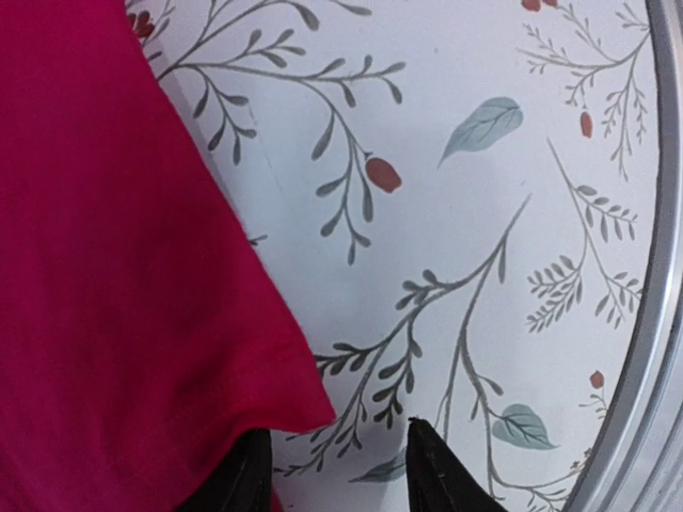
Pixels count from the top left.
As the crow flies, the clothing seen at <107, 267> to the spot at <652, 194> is 17.9cm.
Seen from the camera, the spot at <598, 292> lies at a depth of 9.8cm.
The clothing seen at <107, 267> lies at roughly 9.0cm from the camera.
